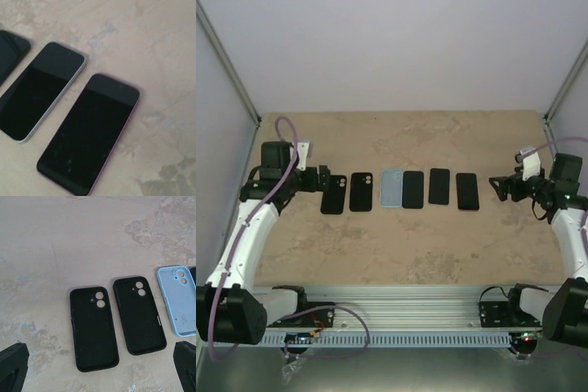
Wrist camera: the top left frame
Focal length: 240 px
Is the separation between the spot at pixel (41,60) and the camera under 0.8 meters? yes
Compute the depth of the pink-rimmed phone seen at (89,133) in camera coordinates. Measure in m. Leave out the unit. 0.292
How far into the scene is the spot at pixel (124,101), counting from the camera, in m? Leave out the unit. 0.305
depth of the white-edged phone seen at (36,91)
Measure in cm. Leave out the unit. 32.5
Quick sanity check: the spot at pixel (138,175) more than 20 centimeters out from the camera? yes
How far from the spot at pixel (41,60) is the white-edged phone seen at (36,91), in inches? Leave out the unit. 1.9
